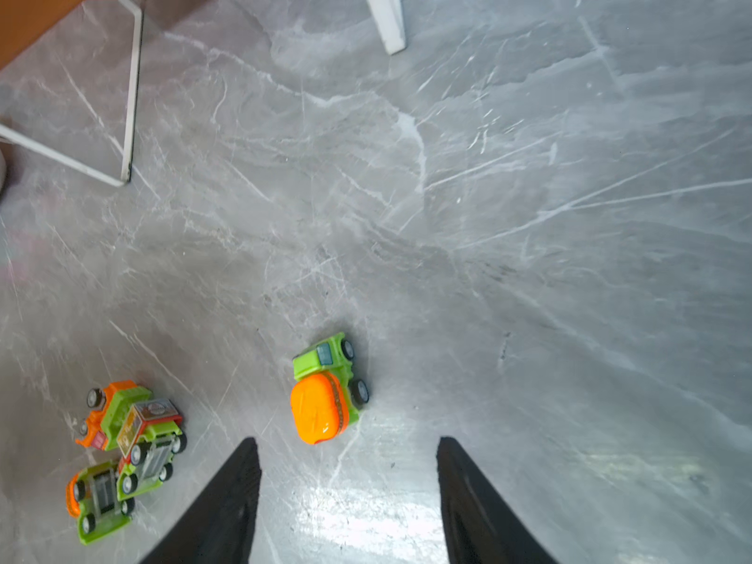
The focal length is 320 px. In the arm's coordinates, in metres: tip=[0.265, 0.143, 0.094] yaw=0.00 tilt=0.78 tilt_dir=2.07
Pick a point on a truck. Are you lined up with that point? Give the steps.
Truck: pixel (326, 390)
Where the gripper would land if it went straight down: (416, 408)
Error right in the picture ≈ -0.036 m
Error up in the picture ≈ 0.010 m
Picture right, in the arm's axes = (cos(yaw), sin(yaw)) = (cos(0.00), sin(0.00)) = (1.000, 0.000)
Picture up, in the arm's axes = (-sin(yaw), cos(yaw)) = (0.000, 1.000)
Move = error right × picture right + error up × picture up = -0.036 × (1.000, 0.000) + 0.010 × (0.000, 1.000) = (-0.036, 0.010) m
Target = tip + move = (0.265, 0.143) + (-0.036, 0.010) = (0.229, 0.153) m
Distance to move = √((-0.036)² + 0.010²) = 0.037 m
Lined up (within 0.02 m)? 0.037 ≥ 0.02, so no
